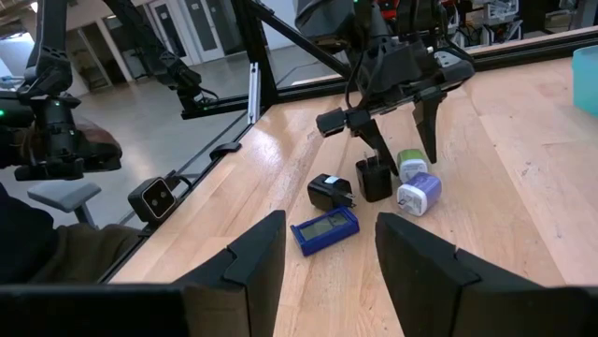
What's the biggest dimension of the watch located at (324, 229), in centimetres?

Maybe 6.2 centimetres.

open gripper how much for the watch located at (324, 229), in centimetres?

Around 3.3 centimetres, I'd say.

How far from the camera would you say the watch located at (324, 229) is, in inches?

The camera is 11.8 inches from the watch located at (324, 229).

